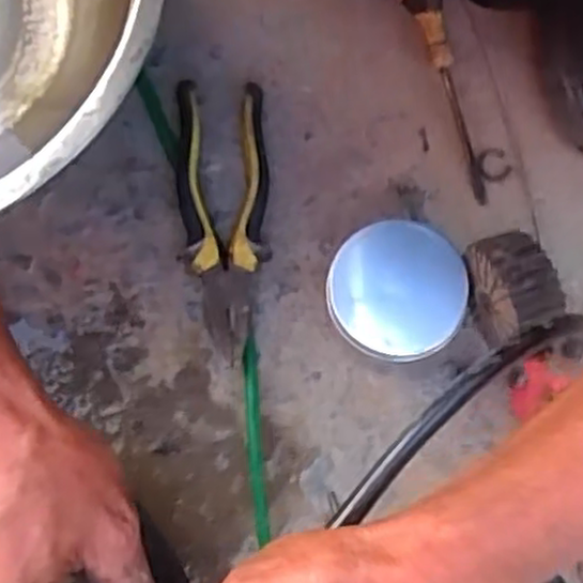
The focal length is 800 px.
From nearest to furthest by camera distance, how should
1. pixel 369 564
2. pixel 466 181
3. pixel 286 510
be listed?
1. pixel 369 564
2. pixel 286 510
3. pixel 466 181

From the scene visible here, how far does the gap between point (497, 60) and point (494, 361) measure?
307mm

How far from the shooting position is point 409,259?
46.9cm

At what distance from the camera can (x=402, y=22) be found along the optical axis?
574 mm

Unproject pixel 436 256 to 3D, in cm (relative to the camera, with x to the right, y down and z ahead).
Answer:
(8.5, -2.0, 46.7)

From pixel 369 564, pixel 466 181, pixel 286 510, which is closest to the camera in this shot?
pixel 369 564

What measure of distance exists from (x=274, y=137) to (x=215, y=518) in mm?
258

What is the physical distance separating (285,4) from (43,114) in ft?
0.621

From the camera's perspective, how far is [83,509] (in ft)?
0.988

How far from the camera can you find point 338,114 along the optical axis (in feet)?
1.831

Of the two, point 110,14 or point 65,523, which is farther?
point 110,14

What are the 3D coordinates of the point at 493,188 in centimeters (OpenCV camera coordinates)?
(13.7, -6.9, 54.3)

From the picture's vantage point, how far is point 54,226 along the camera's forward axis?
0.547 metres

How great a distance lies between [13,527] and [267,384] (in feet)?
0.817

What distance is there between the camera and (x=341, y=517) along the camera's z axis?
1.066ft

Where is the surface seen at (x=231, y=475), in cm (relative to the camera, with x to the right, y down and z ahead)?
(-3.8, 11.7, 50.3)

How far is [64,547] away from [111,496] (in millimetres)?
26

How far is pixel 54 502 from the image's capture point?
0.294 meters

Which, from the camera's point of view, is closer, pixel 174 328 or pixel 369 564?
pixel 369 564

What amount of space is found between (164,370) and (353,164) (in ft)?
0.621

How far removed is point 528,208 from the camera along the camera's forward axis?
541mm

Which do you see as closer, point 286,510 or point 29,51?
point 286,510

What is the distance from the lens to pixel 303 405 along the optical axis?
51.6cm
